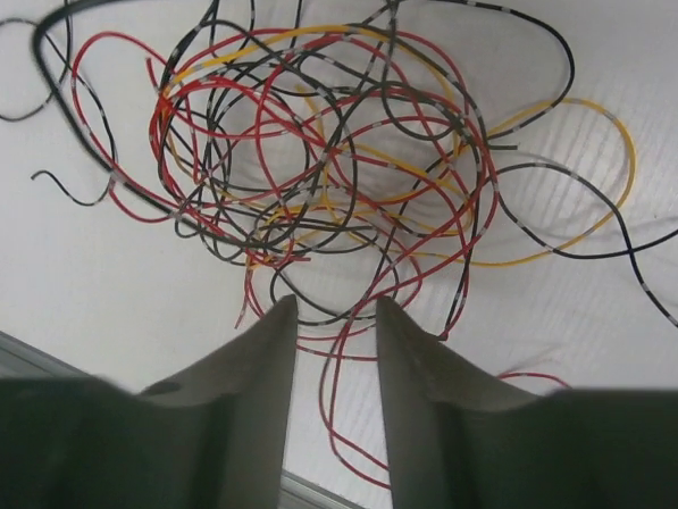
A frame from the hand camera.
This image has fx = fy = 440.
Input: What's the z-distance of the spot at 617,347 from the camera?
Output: Around 184 mm.
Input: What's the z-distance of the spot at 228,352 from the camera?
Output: Around 95 mm.
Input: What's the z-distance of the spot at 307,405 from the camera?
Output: Around 238 mm.
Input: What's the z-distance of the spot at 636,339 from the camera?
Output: Around 181 mm.
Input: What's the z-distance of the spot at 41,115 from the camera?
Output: Around 239 mm.
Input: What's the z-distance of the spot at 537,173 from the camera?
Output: Around 175 mm.
